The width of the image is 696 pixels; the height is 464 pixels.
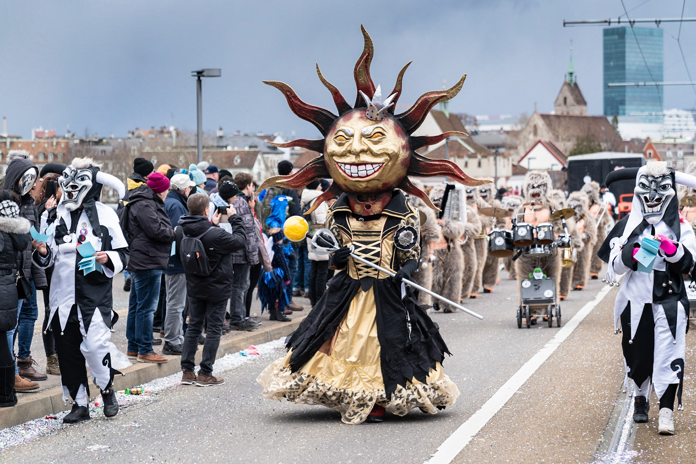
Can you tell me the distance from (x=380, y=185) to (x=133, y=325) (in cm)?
320

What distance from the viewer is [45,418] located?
6910 mm

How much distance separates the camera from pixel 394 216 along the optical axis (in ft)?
22.9

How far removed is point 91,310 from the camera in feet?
22.2

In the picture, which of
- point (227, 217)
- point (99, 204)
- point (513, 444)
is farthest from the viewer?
point (227, 217)

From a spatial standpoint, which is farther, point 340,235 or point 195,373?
point 195,373

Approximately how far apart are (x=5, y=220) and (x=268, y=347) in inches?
167

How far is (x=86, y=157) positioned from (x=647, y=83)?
24.6 m

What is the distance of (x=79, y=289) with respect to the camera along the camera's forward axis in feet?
22.2

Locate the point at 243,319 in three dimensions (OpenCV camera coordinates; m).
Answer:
(-1.31, 1.11, 10.66)

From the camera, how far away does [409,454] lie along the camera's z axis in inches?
227

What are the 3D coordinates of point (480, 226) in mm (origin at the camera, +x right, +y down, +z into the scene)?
(2241, -95, 14383)

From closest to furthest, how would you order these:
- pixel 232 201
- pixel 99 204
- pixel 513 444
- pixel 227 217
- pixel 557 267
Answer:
pixel 513 444
pixel 99 204
pixel 227 217
pixel 232 201
pixel 557 267

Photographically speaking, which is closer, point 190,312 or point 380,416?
point 380,416

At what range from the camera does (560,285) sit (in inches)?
579

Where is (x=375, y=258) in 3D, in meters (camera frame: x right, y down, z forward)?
(0.22, 0.21, 6.91)

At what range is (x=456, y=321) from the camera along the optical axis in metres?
12.4

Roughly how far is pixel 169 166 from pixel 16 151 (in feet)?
10.8

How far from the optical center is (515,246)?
38.1 ft

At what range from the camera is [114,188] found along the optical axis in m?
7.06

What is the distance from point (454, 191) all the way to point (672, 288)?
7.45 metres

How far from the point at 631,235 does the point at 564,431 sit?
1607 millimetres
